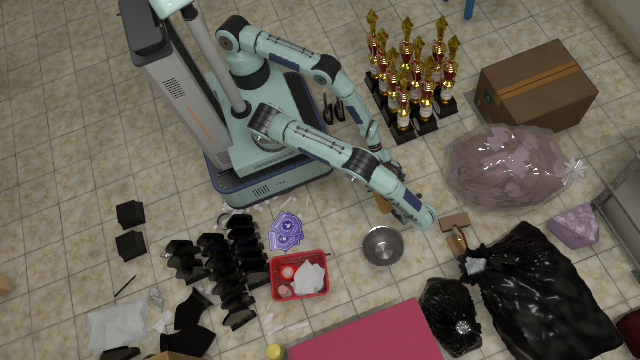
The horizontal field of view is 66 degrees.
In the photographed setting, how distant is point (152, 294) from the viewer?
7.198 ft

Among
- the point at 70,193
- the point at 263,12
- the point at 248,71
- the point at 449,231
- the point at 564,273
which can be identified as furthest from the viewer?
the point at 263,12

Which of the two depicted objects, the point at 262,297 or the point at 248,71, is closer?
the point at 248,71

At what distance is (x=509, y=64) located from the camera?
2.147 meters

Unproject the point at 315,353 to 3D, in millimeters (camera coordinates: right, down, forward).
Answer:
(-14, 554, 1581)

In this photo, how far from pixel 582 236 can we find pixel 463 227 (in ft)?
1.507

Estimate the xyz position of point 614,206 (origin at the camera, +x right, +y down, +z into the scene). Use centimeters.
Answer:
(114.0, 10.3, 191.8)

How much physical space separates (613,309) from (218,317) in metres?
1.604

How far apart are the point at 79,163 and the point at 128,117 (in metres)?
0.346

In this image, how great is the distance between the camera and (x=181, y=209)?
2.391 metres

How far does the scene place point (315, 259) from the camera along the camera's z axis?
7.153ft

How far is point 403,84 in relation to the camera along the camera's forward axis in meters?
1.992

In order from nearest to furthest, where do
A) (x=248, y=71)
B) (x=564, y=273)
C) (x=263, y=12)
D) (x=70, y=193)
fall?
(x=564, y=273), (x=248, y=71), (x=70, y=193), (x=263, y=12)

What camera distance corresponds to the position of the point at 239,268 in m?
2.086

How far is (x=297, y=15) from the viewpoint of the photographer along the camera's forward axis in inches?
109.63

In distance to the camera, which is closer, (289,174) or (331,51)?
(289,174)

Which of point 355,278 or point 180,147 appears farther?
point 180,147

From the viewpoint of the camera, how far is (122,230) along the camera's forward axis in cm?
239.1

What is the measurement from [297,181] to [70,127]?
1.369 metres

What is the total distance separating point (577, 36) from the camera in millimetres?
2464

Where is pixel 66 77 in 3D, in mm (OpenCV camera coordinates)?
(-1457, -589, 2846)

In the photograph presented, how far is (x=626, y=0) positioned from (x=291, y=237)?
74.88 inches

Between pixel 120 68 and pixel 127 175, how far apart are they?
0.698 meters
